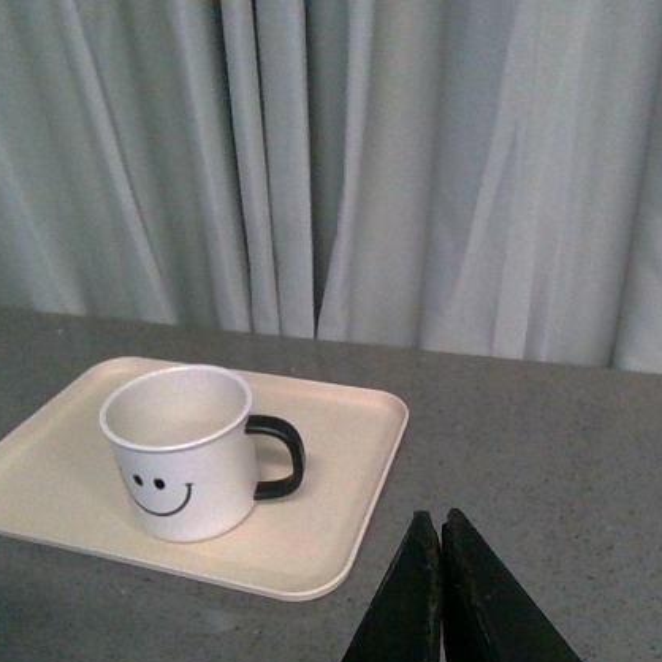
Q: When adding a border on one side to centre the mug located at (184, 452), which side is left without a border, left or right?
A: right
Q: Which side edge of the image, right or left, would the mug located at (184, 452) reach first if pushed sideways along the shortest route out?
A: left
